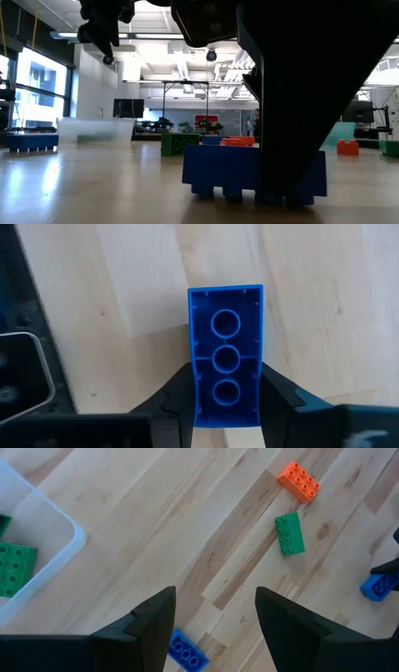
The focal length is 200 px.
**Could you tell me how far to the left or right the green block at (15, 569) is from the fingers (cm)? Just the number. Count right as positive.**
-23.1

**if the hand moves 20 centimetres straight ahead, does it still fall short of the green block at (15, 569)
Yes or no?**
no

